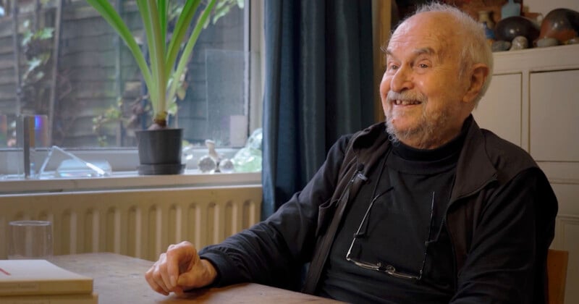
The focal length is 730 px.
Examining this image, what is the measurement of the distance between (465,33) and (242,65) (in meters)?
1.44

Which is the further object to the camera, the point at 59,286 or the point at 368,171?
the point at 368,171

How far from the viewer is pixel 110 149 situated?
275 centimetres

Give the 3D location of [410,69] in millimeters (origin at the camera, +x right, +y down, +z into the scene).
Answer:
(310, -212, 1862)

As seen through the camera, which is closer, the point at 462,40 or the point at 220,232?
the point at 462,40

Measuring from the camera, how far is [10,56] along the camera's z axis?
253cm

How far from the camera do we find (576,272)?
96.6 inches

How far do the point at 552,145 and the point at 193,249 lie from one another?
4.88 ft

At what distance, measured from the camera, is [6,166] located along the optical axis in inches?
96.0

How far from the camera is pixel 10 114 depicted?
246 cm

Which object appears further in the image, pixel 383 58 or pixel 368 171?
pixel 383 58

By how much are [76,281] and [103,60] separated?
1.75m

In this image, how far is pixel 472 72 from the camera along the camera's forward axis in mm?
1867

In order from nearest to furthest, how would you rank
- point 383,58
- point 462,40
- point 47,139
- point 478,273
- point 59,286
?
point 59,286 → point 478,273 → point 462,40 → point 47,139 → point 383,58

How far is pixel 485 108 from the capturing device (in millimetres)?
2695

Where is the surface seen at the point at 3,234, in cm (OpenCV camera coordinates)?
(-81, 24, 207)

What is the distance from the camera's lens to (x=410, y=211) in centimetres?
175

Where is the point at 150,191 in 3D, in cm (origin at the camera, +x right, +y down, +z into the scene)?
(-46, 13, 238)

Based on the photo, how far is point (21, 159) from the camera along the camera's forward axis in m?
2.33

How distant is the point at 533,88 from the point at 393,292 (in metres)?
1.19

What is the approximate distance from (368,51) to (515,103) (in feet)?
2.10

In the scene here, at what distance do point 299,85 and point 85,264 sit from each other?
1.31 m

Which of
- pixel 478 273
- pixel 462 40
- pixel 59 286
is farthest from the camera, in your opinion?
pixel 462 40
